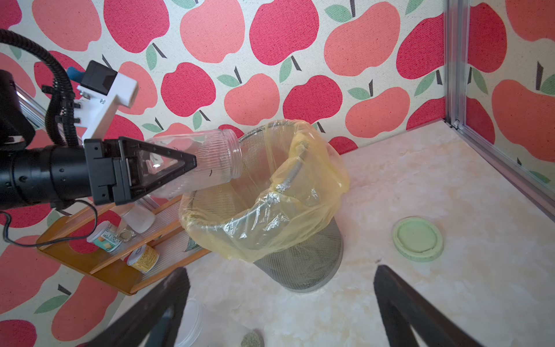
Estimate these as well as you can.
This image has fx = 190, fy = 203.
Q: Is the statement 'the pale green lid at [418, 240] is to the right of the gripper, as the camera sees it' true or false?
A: true
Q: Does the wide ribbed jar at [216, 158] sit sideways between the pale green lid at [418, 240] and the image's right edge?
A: no
